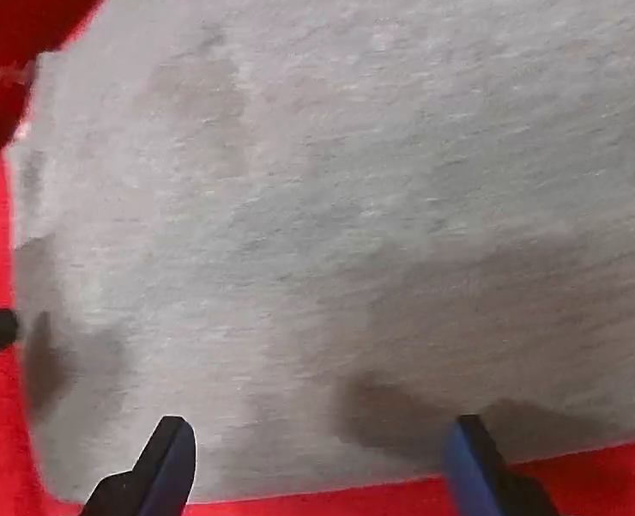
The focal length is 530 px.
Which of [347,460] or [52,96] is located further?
[52,96]

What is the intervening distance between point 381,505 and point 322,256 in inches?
3.56

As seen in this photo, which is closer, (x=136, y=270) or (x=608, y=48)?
(x=608, y=48)

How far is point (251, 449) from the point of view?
0.639 feet

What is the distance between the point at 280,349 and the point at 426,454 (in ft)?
0.216

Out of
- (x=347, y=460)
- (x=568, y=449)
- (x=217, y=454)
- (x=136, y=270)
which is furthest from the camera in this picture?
(x=136, y=270)

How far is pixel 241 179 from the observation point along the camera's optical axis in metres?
0.211

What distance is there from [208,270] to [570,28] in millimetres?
164

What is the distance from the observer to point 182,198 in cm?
22.8

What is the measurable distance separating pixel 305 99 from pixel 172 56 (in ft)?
0.305

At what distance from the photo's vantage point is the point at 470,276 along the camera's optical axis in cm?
15.7

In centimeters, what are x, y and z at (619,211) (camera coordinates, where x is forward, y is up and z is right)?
(13.4, 1.5, 8.6)

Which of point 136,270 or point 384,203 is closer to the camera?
point 384,203

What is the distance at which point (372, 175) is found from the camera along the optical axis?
0.586 ft

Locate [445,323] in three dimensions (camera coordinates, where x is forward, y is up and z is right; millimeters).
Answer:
(160, -20, 40)

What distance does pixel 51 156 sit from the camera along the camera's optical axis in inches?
11.98

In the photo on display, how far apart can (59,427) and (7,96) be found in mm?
290

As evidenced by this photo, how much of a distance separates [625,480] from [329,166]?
0.144m

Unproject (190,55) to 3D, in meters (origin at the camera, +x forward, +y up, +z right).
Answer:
(0.240, 0.099, -0.062)

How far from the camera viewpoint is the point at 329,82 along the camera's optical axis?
0.192m

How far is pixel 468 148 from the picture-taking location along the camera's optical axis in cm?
16.1

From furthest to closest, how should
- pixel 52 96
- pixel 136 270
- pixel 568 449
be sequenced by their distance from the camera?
1. pixel 52 96
2. pixel 136 270
3. pixel 568 449

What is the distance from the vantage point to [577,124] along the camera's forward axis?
14.2cm
